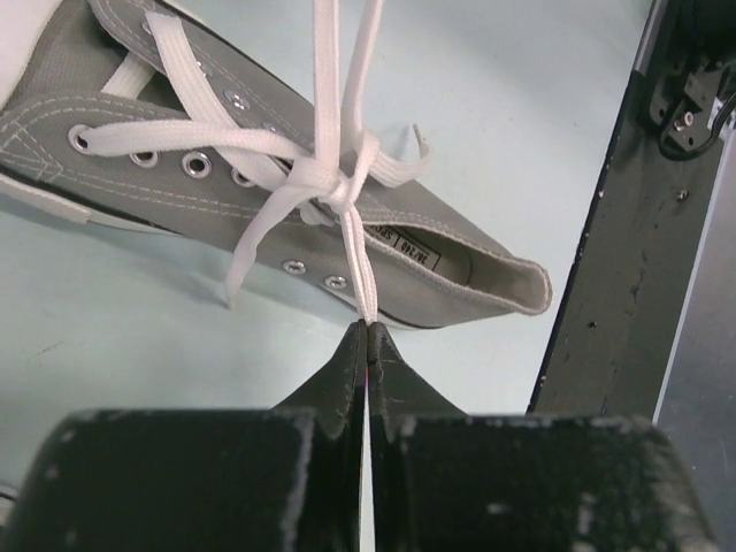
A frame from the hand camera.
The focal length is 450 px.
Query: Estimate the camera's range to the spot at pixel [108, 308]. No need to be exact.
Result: roughly 18 centimeters
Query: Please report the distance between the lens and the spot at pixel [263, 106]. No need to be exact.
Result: roughly 16 centimeters
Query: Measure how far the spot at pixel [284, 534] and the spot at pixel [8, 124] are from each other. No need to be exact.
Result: roughly 16 centimeters
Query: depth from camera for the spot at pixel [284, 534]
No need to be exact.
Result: roughly 3 centimeters
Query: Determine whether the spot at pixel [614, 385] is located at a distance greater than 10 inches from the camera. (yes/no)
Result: yes
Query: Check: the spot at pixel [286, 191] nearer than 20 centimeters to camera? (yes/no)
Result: yes
